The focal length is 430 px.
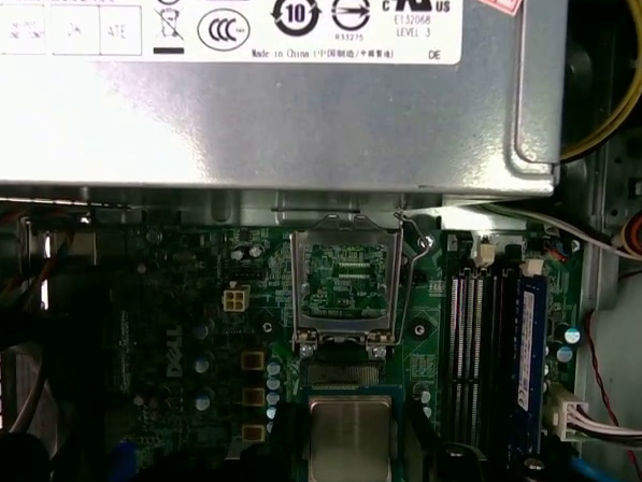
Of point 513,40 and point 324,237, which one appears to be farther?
point 324,237

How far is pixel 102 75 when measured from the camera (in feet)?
0.212

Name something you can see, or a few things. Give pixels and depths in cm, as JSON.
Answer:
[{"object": "big grey power supply", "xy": [261, 116], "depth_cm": 6.5}, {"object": "metal-framed socket", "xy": [343, 279], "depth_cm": 20.8}]

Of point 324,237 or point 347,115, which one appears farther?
point 324,237

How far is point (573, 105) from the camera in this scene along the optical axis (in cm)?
21.3

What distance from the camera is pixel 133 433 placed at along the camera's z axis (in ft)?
0.696

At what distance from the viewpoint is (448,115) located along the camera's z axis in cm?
6.5

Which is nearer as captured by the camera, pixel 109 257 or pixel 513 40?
pixel 513 40

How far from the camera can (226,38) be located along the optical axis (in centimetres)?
6.4

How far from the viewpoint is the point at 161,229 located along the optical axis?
0.209m

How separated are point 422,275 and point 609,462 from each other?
148mm

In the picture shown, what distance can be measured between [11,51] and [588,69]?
9.48 inches

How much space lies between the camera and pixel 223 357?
0.690ft

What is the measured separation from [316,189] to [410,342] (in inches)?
6.35

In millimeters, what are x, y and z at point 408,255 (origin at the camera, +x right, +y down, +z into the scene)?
(42, 7, 207)

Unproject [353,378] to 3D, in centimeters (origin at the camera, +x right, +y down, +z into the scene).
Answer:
(1.6, 6.8, 20.9)

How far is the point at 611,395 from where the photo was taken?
8.69 inches

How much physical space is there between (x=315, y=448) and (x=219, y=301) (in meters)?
0.095
